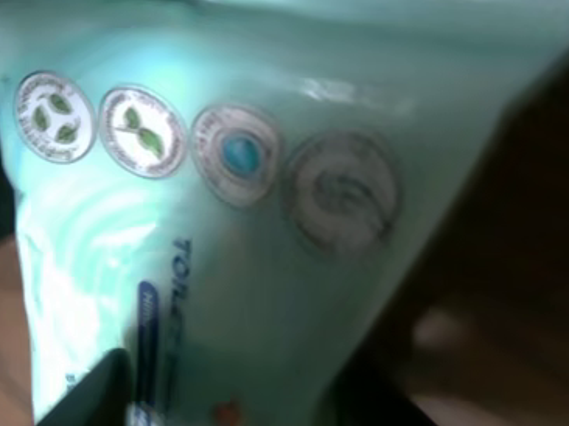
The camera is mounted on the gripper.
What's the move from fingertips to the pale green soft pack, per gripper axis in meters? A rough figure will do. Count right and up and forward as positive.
[0.00, 0.05, 0.00]
